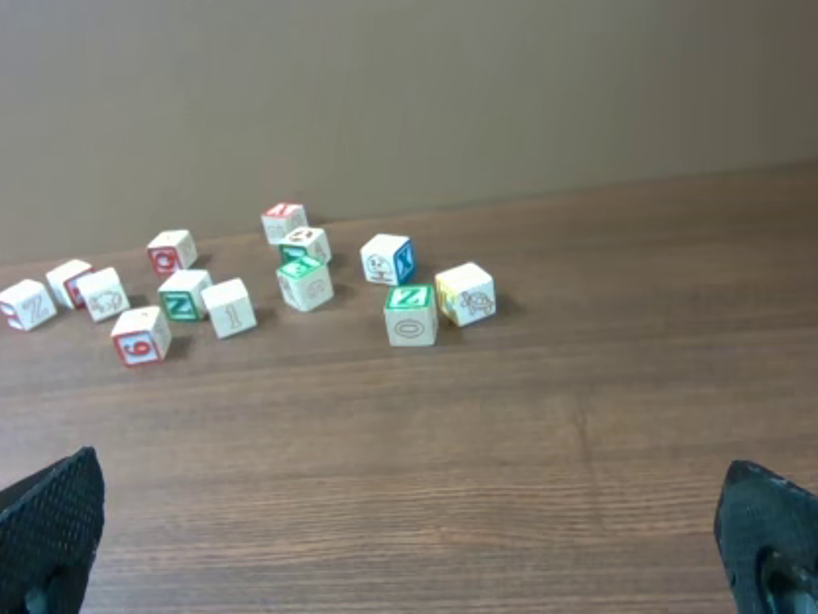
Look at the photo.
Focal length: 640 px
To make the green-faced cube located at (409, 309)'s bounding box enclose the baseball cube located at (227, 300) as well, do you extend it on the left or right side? left
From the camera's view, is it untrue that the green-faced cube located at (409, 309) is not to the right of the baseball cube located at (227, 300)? yes
